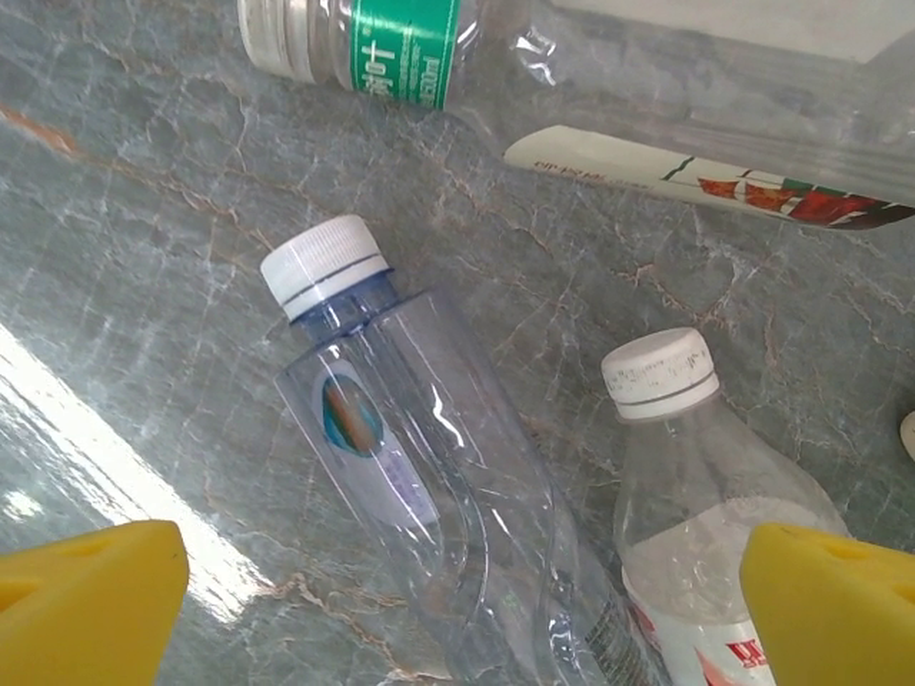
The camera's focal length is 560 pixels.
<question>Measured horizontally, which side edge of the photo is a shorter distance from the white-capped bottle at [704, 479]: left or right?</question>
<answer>right</answer>
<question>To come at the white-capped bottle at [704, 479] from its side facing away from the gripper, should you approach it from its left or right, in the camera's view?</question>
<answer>right</answer>
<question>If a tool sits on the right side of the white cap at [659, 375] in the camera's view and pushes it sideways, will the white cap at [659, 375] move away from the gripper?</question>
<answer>no</answer>
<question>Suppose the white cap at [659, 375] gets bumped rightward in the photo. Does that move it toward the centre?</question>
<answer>no</answer>
